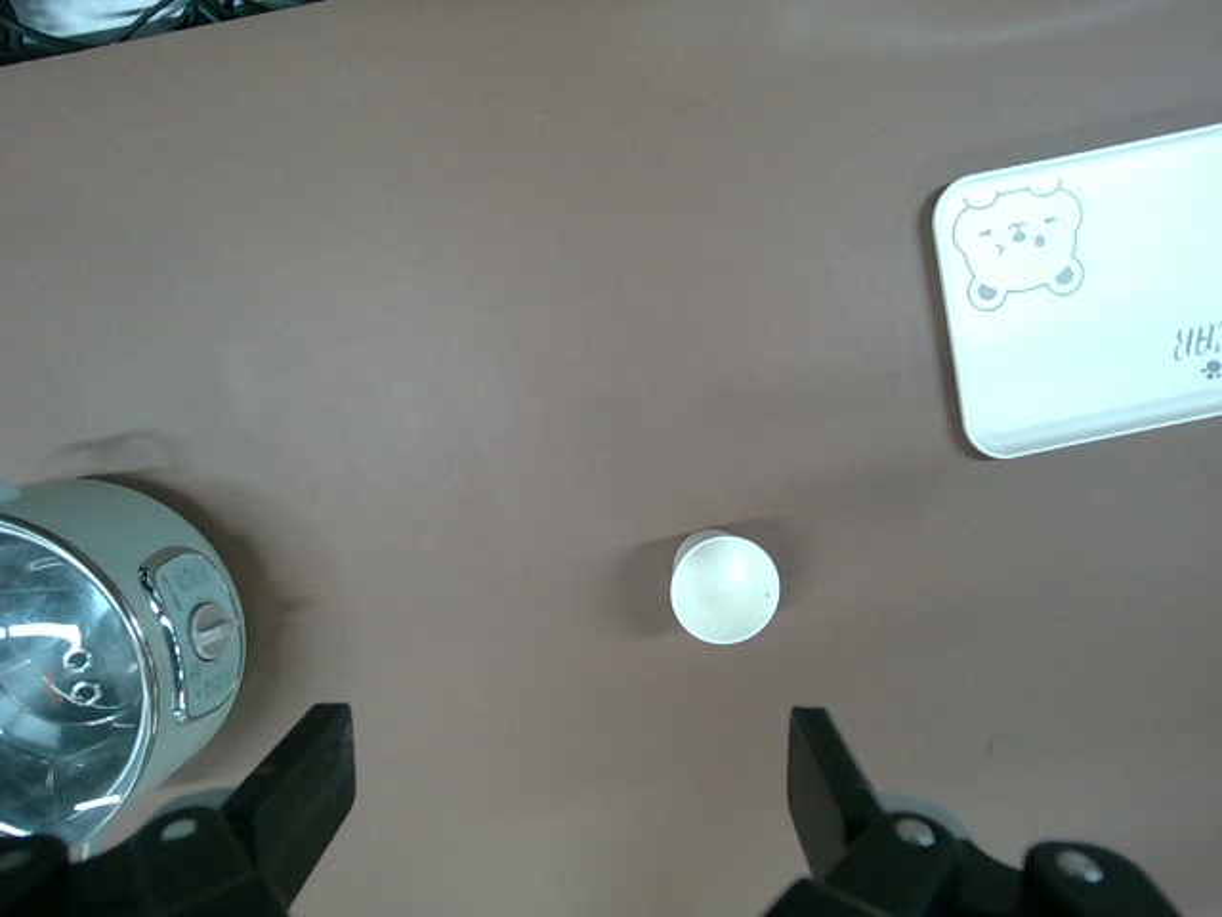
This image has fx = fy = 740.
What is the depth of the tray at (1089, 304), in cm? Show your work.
Actual size ≈ 22.4 cm
Opposite edges: (1068, 156), (1123, 435)
Size in pixels = √((1123 − 1068)² + (435 − 156)²) = 284 px
Depth = focal length × actual size ÷ size in pixels = 740 × 22.4 ÷ 284 = 58.4 cm
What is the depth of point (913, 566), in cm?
60.4
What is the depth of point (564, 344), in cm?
58.3
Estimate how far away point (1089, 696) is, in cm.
61.7
